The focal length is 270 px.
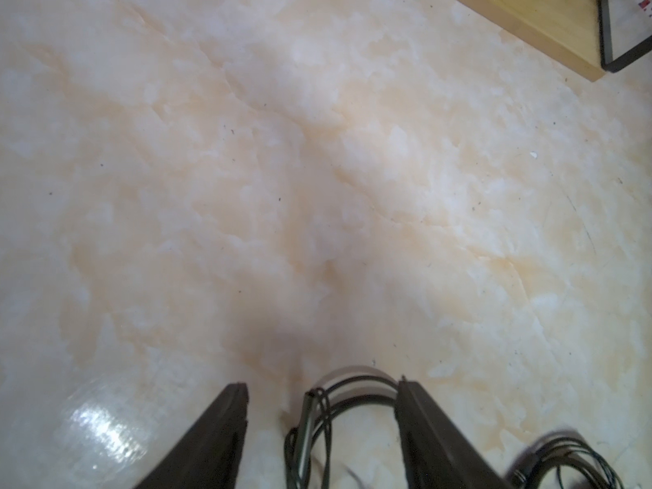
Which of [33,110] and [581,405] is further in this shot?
[581,405]

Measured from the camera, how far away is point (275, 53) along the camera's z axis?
17.6cm

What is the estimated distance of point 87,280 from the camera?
0.399 ft

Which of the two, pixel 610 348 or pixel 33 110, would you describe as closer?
pixel 33 110

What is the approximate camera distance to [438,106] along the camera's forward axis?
20.6 centimetres

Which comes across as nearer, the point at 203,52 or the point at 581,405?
the point at 203,52

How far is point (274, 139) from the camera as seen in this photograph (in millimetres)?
163

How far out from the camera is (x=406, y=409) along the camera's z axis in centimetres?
8.7

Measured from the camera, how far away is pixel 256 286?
14.2cm

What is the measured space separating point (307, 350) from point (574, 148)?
27.8cm

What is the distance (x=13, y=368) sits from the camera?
10.8cm

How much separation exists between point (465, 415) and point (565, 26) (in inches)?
13.13

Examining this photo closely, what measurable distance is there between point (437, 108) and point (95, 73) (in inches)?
8.44

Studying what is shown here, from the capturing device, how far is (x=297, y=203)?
158mm

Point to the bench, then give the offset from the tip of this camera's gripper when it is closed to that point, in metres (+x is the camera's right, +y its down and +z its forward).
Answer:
(558, 28), offset (0.216, -0.237, 0.160)

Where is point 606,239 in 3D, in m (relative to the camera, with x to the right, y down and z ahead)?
(0.229, -0.004, 0.228)

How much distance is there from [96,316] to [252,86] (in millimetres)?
141

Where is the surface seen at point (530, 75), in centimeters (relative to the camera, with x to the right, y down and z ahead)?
(18.2, -14.1, 24.7)
